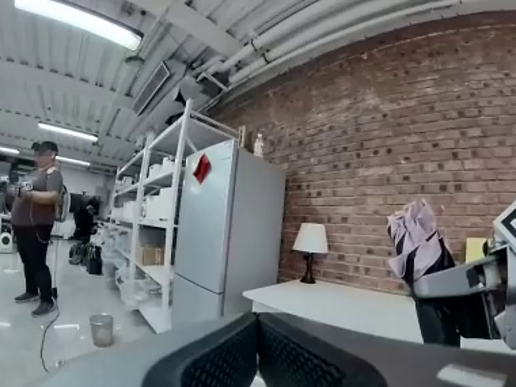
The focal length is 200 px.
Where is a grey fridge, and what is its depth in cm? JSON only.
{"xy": [231, 213], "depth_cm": 109.3}
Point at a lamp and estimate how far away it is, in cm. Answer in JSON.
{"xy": [312, 235], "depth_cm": 118.1}
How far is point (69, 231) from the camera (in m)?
4.074
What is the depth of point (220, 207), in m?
1.088
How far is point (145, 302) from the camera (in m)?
1.747
